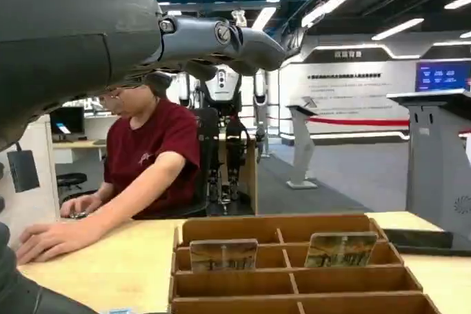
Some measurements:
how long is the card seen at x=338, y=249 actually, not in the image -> 2.0 in.
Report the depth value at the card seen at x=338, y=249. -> 9.1 in.
